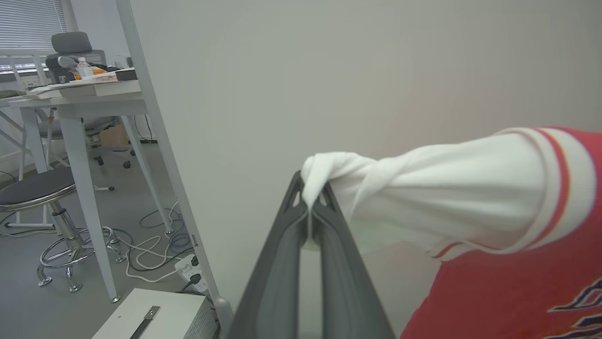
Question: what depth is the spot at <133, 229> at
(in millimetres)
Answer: Somewhere near 1186 millimetres.

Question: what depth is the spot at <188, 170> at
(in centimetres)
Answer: I'd say 48.3 centimetres.

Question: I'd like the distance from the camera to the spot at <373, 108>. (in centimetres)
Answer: The depth is 35.1 centimetres.

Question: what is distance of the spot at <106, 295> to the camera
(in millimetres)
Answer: Estimated at 843 millimetres.

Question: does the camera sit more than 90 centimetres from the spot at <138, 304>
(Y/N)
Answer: N

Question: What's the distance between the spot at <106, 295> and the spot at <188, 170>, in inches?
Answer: That's roughly 31.5 inches.

